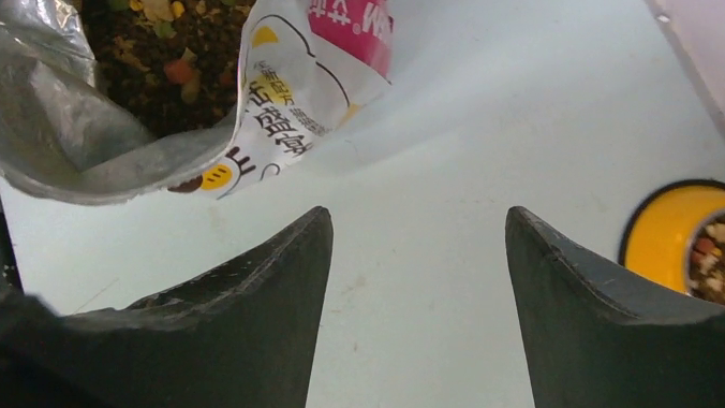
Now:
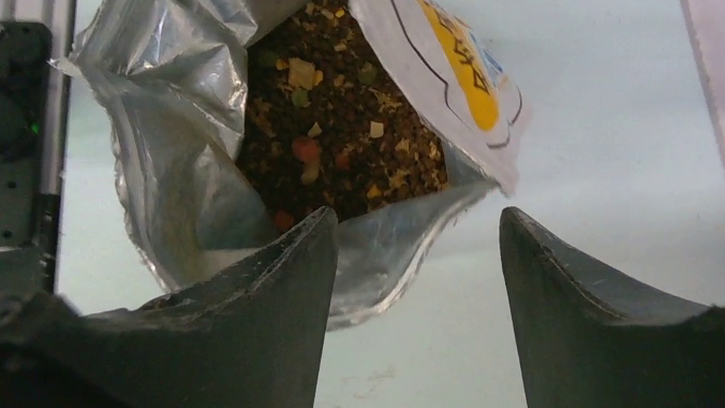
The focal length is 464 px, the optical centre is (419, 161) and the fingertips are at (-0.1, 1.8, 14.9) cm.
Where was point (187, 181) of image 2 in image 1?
[25, 96]
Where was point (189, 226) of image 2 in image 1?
[51, 144]
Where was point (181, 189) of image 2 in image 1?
[21, 103]
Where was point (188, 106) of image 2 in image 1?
[16, 39]
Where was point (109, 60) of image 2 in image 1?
out of view
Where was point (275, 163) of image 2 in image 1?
[154, 93]
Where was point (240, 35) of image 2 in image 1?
out of view
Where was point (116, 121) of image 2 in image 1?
out of view
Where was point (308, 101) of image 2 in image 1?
[173, 31]
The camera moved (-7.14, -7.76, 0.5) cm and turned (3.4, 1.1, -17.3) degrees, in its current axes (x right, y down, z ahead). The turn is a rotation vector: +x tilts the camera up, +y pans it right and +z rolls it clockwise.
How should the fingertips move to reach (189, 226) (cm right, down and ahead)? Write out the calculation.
Same point in image 1: (51, 144)
Lens distortion: small
Corrected for the turn = (51, 144) rotated by (-3.4, -1.1, 17.3) degrees = (57, 60)
Shift in y = 60 - 226 = -166 px
Pixels from centre = 60 - 161 = -101 px
Depth = (focal length · move down - pixels from centre · move ahead) / shift = (464 · (-7.76) - (-101) · 0.5) / (-166) = (-3600.64 - (-50.5)) / (-166) = -3550.14 / (-166) = 21.4 cm
Right of the camera = (x - centre x) · depth / focal length = (189 - 419) · 21.4 / 464 = -10.6 cm
Down from the camera = (y - centre y) · depth / focal length = (226 - 161) · 21.4 / 464 = 3.0 cm
From the fingertips = (right, down, depth) - fingertips = (-10.6, 3.0, 21.4) - (-0.1, 1.8, 14.9) = (-10.5, 1.2, 6.5) cm
Would closing now pinch that exact spot? no
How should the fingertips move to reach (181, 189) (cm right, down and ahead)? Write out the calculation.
Same point in image 1: (21, 103)
Lens distortion: small
Corrected for the turn = (21, 103) rotated by (-3.4, -1.1, 17.3) degrees = (42, 13)
Shift in y = 13 - 189 = -176 px
Pixels from centre = 13 - 161 = -148 px
Depth = (focal length · move down - pixels from centre · move ahead) / shift = (464 · (-7.76) - (-148) · 0.5) / (-176) = (-3600.64 - (-74)) / (-176) = -3526.64 / (-176) = 20.0 cm
Right of the camera = (x - centre x) · depth / focal length = (181 - 419) · 20.0 / 464 = -10.3 cm
Down from the camera = (y - centre y) · depth / focal length = (189 - 161) · 20.0 / 464 = 1.2 cm
From the fingertips = (right, down, depth) - fingertips = (-10.3, 1.2, 20.0) - (-0.1, 1.8, 14.9) = (-10.2, -0.6, 5.1) cm
Would closing now pinch that exact spot? no
